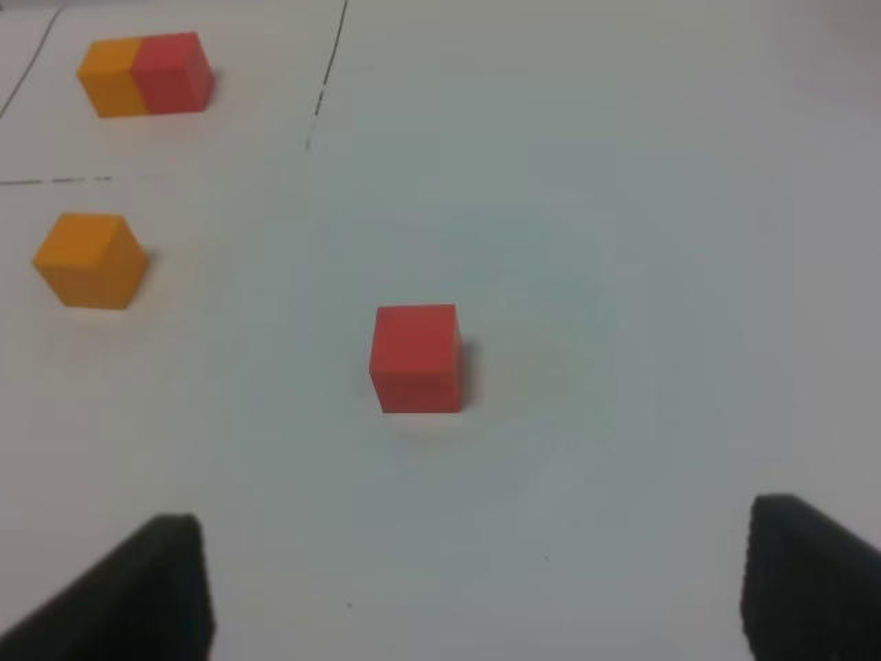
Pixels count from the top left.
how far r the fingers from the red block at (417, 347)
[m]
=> Something like 0.280 metres.
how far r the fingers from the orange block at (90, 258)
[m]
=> Something like 0.408 metres.
